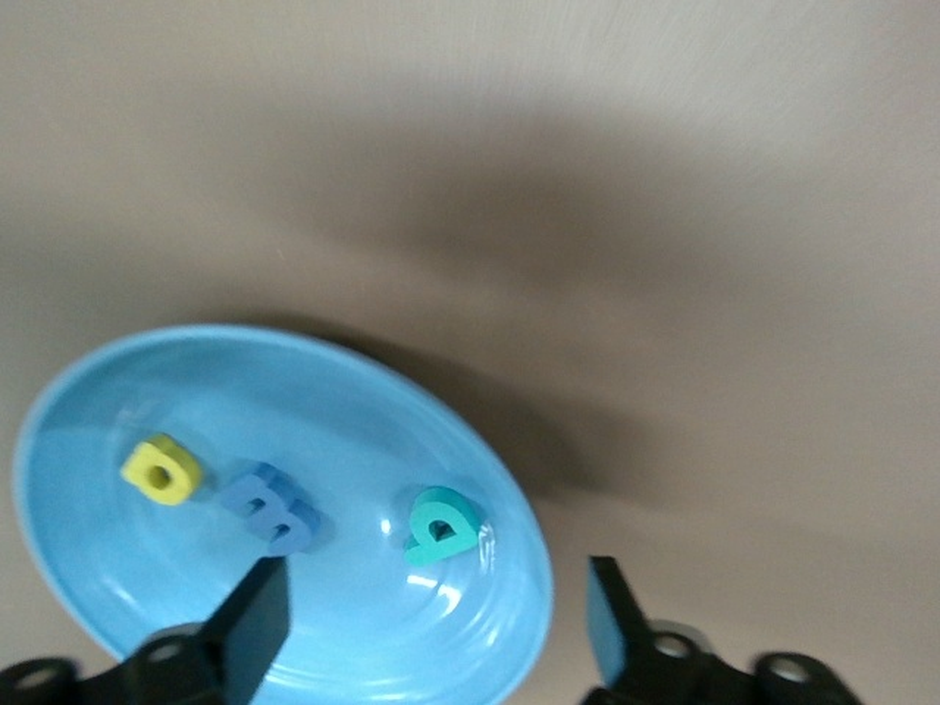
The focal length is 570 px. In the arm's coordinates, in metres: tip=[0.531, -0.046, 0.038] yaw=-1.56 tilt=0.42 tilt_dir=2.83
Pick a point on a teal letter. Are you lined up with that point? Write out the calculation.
Teal letter: at (439, 526)
Going straight down, the gripper lands at: (460, 481)
Offset right in the image ≈ -0.008 m
Offset up in the image ≈ -0.023 m
Image right, in the arm's axes = (cos(yaw), sin(yaw)) = (cos(-1.56), sin(-1.56)) = (0.011, -1.000)
Image up, in the arm's axes = (-sin(yaw), cos(yaw)) = (1.000, 0.011)
Move = offset right · image right + offset up · image up = -0.008 · (0.011, -1.000) + (-0.023) · (1.000, 0.011) = (-0.023, 0.008) m
Target = tip + move = (0.531, -0.046) + (-0.023, 0.008) = (0.508, -0.038) m
Distance to move = √((-0.023)² + 0.008²) = 0.024 m
Lined up (within 0.02 m)? 0.024 ≥ 0.02, so no
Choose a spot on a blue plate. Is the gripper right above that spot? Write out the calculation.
Blue plate: at (149, 397)
Going straight down, the gripper lands at: (460, 481)
Offset right in the image ≈ -0.112 m
Offset up in the image ≈ 0.028 m
Image right, in the arm's axes = (cos(yaw), sin(yaw)) = (cos(-1.56), sin(-1.56)) = (0.011, -1.000)
Image up, in the arm's axes = (-sin(yaw), cos(yaw)) = (1.000, 0.011)
Move = offset right · image right + offset up · image up = -0.112 · (0.011, -1.000) + 0.028 · (1.000, 0.011) = (0.027, 0.112) m
Target = tip + move = (0.531, -0.046) + (0.027, 0.112) = (0.558, 0.066) m
Distance to move = √(0.027² + 0.112²) = 0.115 m
Lined up (within 0.02 m)? 0.115 ≥ 0.02, so no
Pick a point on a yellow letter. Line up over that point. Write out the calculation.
Yellow letter: at (160, 470)
Going straight down, the gripper lands at: (460, 481)
Offset right in the image ≈ -0.118 m
Offset up in the image ≈ -0.007 m
Image right, in the arm's axes = (cos(yaw), sin(yaw)) = (cos(-1.56), sin(-1.56)) = (0.011, -1.000)
Image up, in the arm's axes = (-sin(yaw), cos(yaw)) = (1.000, 0.011)
Move = offset right · image right + offset up · image up = -0.118 · (0.011, -1.000) + (-0.007) · (1.000, 0.011) = (-0.008, 0.118) m
Target = tip + move = (0.531, -0.046) + (-0.008, 0.118) = (0.523, 0.072) m
Distance to move = √((-0.008)² + 0.118²) = 0.118 m
Already lined up (within 0.02 m)? 0.118 ≥ 0.02, so no
